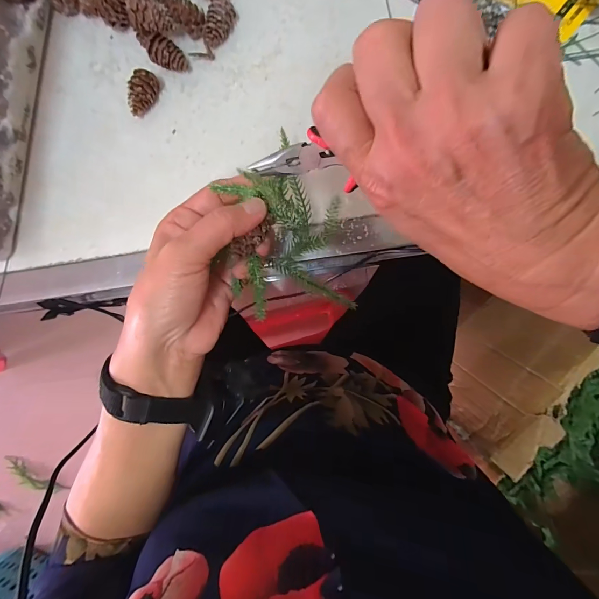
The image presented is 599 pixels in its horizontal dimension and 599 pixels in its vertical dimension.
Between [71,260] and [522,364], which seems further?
[522,364]

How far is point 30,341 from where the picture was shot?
109.8 centimetres

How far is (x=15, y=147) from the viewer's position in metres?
0.269

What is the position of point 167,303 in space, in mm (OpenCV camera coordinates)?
(-74, 2, 184)

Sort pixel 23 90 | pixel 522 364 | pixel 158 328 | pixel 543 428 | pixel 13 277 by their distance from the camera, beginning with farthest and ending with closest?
pixel 522 364 → pixel 543 428 → pixel 13 277 → pixel 23 90 → pixel 158 328

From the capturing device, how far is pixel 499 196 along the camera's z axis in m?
0.123

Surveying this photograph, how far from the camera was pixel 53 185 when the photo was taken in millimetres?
292

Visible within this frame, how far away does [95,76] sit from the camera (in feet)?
0.923

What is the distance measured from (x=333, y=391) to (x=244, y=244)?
0.559ft

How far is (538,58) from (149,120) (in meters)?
0.288

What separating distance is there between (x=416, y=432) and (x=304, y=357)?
0.138 metres

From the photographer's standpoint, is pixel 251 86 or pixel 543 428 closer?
pixel 251 86

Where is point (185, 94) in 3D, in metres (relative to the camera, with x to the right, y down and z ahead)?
(-0.101, -0.181, 0.281)

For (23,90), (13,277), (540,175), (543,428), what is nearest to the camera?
(540,175)

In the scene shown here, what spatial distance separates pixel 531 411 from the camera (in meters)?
0.598

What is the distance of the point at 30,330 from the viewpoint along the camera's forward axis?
1.075 m

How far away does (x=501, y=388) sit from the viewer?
65.5 cm

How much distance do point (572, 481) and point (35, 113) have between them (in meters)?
1.440

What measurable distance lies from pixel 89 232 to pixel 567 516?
4.442 feet

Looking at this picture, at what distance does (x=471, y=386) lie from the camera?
0.693 metres

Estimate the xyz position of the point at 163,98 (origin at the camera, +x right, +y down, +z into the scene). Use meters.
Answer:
(-0.121, -0.179, 0.283)

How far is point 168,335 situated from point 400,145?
154mm

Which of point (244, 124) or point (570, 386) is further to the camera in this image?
point (570, 386)
